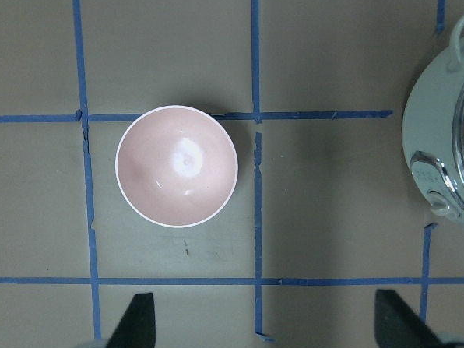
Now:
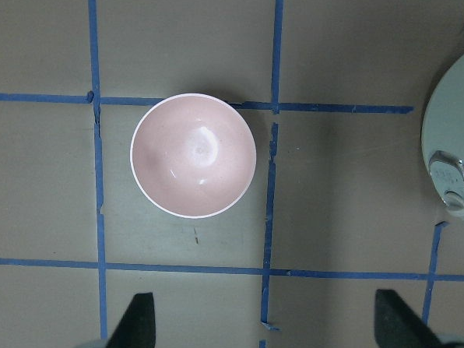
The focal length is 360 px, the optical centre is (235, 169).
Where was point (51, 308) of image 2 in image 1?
[46, 326]
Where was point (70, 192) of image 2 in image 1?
[61, 209]
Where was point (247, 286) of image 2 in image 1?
[239, 296]
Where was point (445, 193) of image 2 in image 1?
[428, 193]
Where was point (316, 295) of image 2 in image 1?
[309, 303]
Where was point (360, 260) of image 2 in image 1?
[351, 265]
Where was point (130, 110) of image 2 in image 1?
[117, 126]
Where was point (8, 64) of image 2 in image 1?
[0, 87]
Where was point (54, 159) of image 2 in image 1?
[46, 177]
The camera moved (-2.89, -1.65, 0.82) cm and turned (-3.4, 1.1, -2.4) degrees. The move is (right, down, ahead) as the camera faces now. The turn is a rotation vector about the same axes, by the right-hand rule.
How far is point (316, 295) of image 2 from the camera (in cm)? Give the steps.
In image 1: (309, 303)
Lens distortion: small
Corrected for the turn = (309, 303) rotated by (3.4, -1.1, 2.4) degrees = (295, 281)
Disparity in x = 295 − 316 = -21 px
Pixels from centre = 295 − 235 = 60 px
Depth = (focal length × move right − pixels from centre × move ahead) ÷ disparity = (360 × (-2.89) − 60 × 0.82) ÷ (-21) = (-1040.4 − 49.2) ÷ (-21) = -1089.6 ÷ (-21) = 51.9 cm
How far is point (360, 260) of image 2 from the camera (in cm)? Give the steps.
In image 1: (351, 265)
Lens distortion: small
Corrected for the turn = (351, 265) rotated by (3.4, -1.1, 2.4) degrees = (338, 246)
Disparity in x = 338 − 360 = -22 px
Pixels from centre = 338 − 235 = 103 px
Depth = (focal length × move right − pixels from centre × move ahead) ÷ disparity = (360 × (-2.89) − 103 × 0.82) ÷ (-22) = (-1040.4 − 84.46) ÷ (-22) = -1124.86 ÷ (-22) = 51.1 cm
